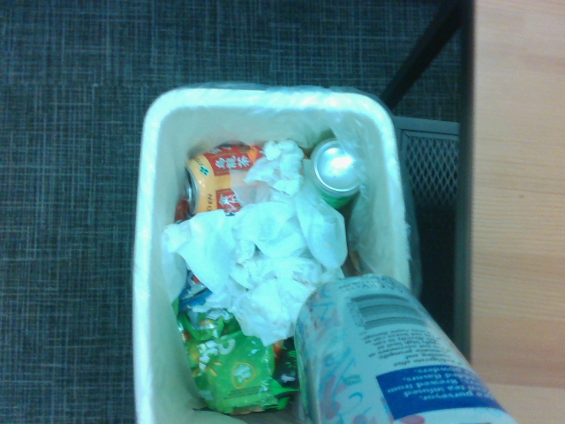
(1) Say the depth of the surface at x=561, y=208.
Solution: The camera is 40.7 centimetres from the surface at x=561, y=208.
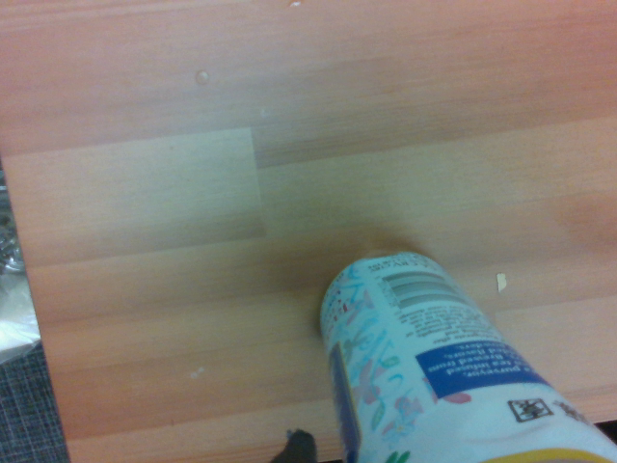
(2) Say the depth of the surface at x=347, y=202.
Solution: The camera is 22.2 centimetres from the surface at x=347, y=202.
